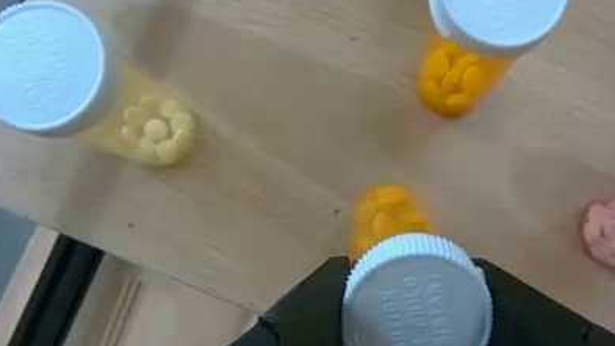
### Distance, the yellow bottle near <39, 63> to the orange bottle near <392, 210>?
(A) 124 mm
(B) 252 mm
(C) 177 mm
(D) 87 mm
(D)

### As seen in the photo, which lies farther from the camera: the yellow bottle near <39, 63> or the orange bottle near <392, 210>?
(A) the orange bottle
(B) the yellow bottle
(A)

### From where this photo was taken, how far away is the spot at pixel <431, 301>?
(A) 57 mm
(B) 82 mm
(B)

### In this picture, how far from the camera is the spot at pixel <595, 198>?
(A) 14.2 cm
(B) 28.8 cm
(A)

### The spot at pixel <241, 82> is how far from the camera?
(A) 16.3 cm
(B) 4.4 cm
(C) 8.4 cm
(A)

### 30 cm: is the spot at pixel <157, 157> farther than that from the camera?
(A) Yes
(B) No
(B)

